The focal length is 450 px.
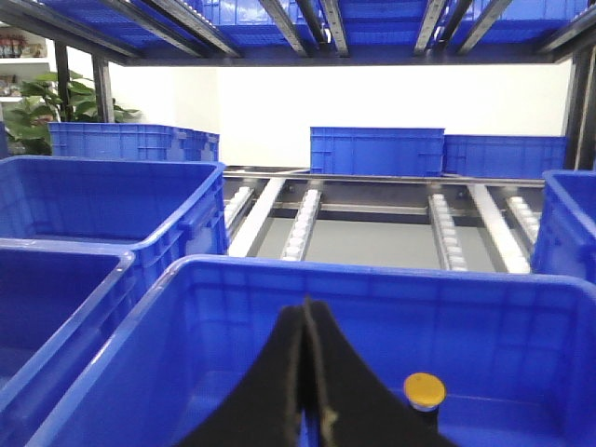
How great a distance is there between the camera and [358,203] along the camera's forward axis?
1114 mm

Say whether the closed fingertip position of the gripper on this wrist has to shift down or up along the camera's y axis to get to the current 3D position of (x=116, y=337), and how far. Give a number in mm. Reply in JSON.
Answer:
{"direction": "down", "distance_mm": 72}

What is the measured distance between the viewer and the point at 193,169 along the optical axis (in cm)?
79.3

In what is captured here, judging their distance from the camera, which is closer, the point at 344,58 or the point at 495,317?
the point at 495,317

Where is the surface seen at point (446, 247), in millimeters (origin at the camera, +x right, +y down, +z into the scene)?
(269, 62, 847)

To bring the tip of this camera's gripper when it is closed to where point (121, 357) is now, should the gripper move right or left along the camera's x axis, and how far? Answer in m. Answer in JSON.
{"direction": "left", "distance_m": 0.148}

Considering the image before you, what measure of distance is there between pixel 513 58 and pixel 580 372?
1625 millimetres

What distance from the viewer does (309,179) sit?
111.8 centimetres

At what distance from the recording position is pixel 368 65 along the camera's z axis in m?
1.88

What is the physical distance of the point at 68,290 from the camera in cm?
53.7

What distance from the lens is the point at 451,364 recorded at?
0.49 metres

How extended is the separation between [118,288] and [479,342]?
0.37 m

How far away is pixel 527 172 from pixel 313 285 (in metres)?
1.42

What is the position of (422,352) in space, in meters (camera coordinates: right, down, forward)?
(0.130, 0.149, 0.494)

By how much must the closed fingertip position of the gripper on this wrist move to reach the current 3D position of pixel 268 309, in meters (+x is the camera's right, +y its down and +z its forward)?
(-0.037, 0.074, 0.386)

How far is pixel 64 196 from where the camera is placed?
86.1 centimetres

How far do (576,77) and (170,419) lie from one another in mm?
1704

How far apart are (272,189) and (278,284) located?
60.1 centimetres

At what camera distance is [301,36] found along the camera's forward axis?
67.99 inches

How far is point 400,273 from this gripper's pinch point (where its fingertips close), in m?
0.36

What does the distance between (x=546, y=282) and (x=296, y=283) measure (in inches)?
9.56

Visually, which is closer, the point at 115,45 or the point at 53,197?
the point at 53,197

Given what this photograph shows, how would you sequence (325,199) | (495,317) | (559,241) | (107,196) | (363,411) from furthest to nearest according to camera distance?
(325,199) > (107,196) > (559,241) > (495,317) > (363,411)

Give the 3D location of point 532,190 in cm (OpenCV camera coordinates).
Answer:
(51.4, -5.2, 102.4)

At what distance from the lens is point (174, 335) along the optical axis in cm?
47.5

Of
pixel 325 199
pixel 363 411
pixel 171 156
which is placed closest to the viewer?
pixel 363 411

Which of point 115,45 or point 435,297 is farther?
point 115,45
